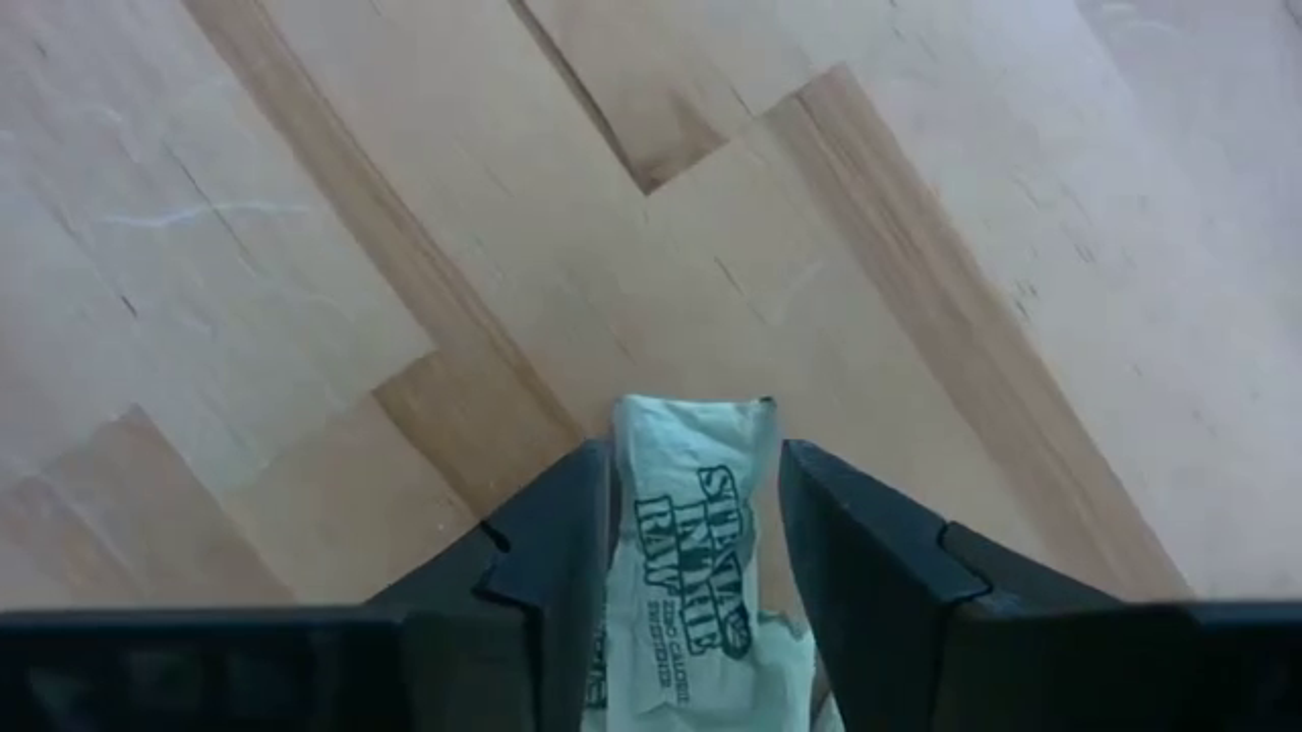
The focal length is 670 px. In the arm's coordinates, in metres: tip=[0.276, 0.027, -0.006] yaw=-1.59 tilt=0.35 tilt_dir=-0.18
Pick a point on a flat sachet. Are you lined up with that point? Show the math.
Flat sachet: pixel (692, 517)
Spot straight below the gripper: (710, 475)
Error right in the picture ≈ -0.004 m
Error up in the picture ≈ -0.006 m
Picture right, in the arm's axes = (cos(yaw), sin(yaw)) = (cos(-1.59), sin(-1.59)) = (-0.019, -1.000)
Picture up, in the arm's axes = (-sin(yaw), cos(yaw)) = (1.000, -0.019)
Move = error right × picture right + error up × picture up = -0.004 × (-0.019, -1.000) + (-0.006) × (1.000, -0.019) = (-0.006, 0.004) m
Target = tip + move = (0.276, 0.027) + (-0.006, 0.004) = (0.270, 0.031) m
Distance to move = √((-0.006)² + 0.004²) = 0.007 m
Lined up (within 0.02 m)? 0.007 < 0.02, so yes
